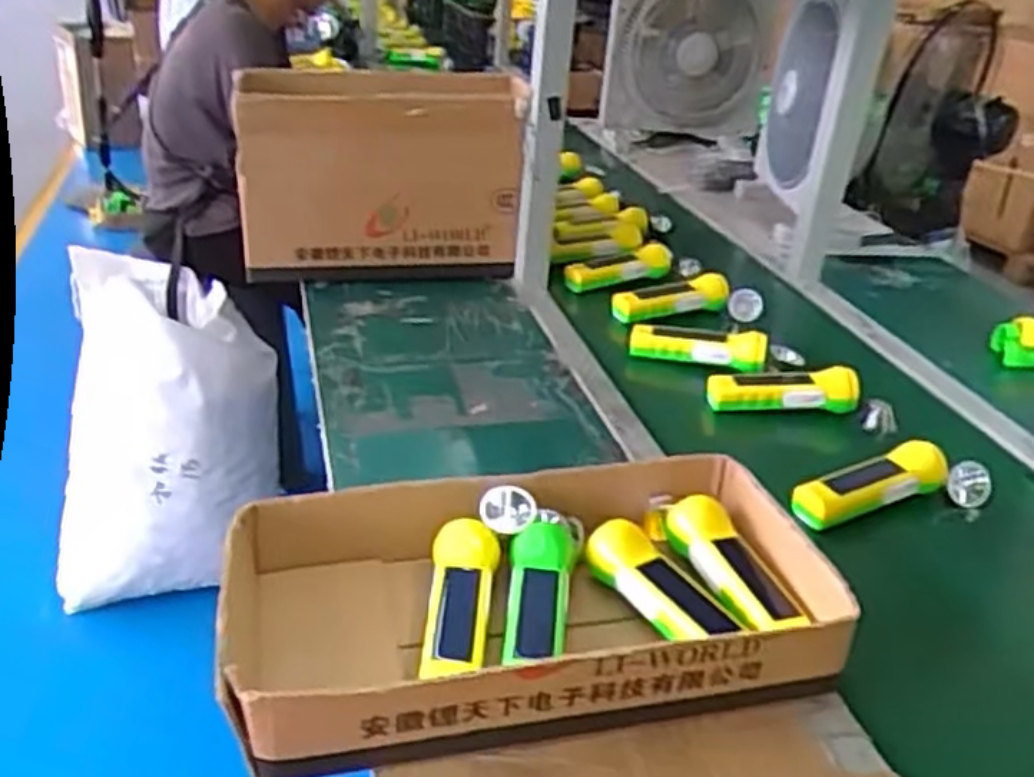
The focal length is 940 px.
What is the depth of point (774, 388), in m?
1.059
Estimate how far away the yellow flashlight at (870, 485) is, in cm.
91.0
